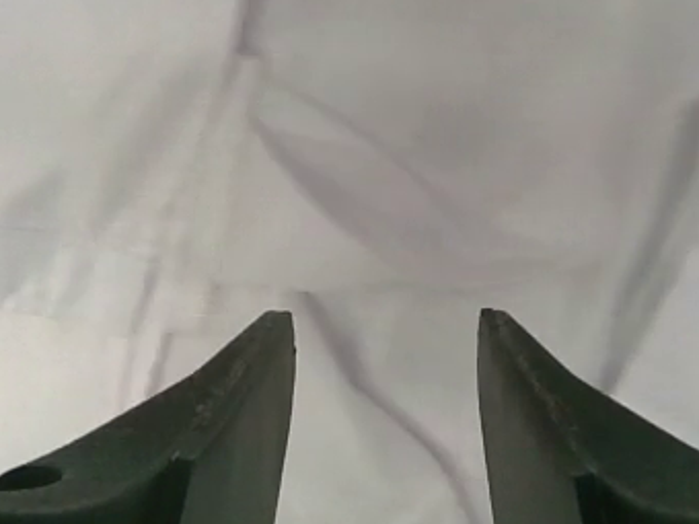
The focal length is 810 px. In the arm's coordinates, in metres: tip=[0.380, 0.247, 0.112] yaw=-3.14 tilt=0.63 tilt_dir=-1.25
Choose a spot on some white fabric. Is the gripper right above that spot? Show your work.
White fabric: pixel (136, 44)
Where the gripper would land: (462, 203)
Error right in the picture ≈ -0.099 m
Error up in the picture ≈ 0.045 m
Picture right, in the arm's axes = (cos(yaw), sin(yaw)) = (cos(-3.14), sin(-3.14)) = (-1.000, -0.002)
Picture up, in the arm's axes = (-sin(yaw), cos(yaw)) = (0.002, -1.000)
Move = error right · picture right + error up · picture up = -0.099 · (-1.000, -0.002) + 0.045 · (0.002, -1.000) = (0.099, -0.045) m
New position = tip + move = (0.380, 0.247) + (0.099, -0.045) = (0.479, 0.202) m
Length of the move = √(0.099² + (-0.045)²) = 0.109 m
Lined up (within 0.02 m)? 0.109 ≥ 0.02, so no
